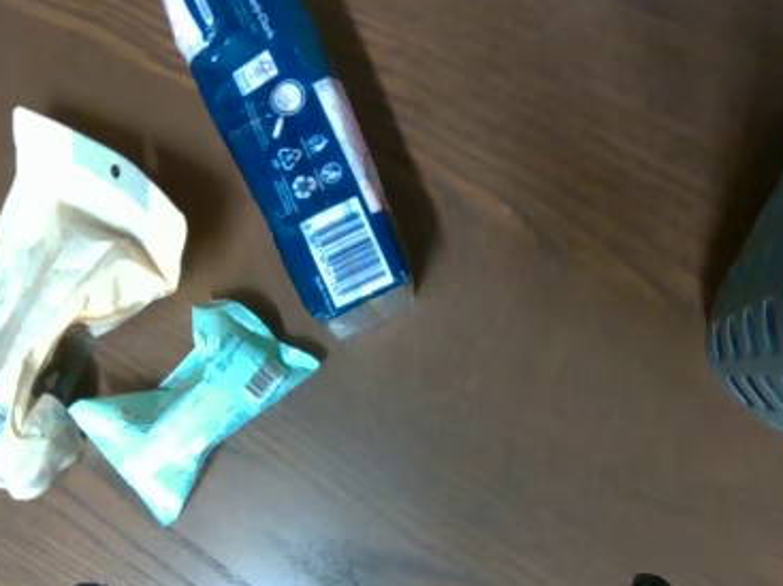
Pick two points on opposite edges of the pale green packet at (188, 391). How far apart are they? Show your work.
Physical span ≈ 11.4 cm
Opposite edges: (117, 468), (257, 318)
Span in the image = √((257 − 117)² + (468 − 318)²) = 205 px
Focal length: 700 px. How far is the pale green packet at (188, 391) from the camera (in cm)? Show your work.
Depth = focal length × physical span ÷ span in the image = 700 × 11.4 ÷ 205 = 38.9 cm
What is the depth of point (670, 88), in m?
0.381
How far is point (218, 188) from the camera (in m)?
0.423
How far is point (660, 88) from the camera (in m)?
0.382
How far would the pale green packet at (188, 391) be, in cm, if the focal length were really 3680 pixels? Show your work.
Depth = focal length × physical span ÷ span in the image = 3680 × 11.4 ÷ 205 = 204.6 cm
